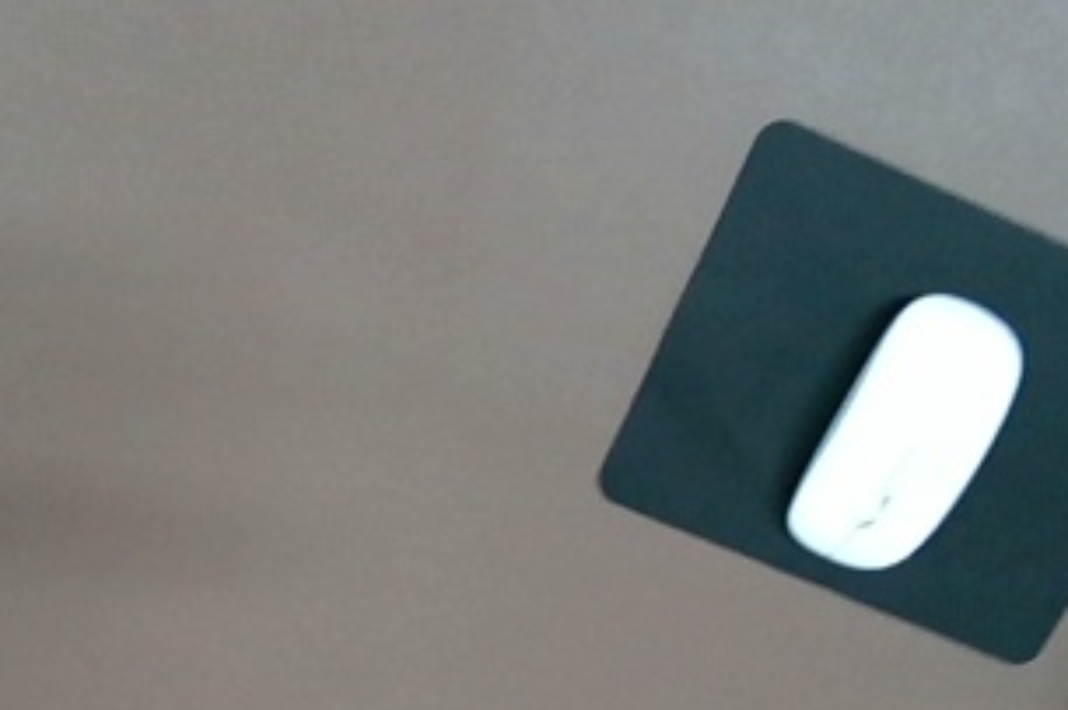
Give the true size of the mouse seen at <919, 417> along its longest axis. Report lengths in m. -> 0.112 m
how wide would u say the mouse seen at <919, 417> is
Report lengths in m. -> 0.060 m
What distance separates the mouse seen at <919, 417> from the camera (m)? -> 0.520 m
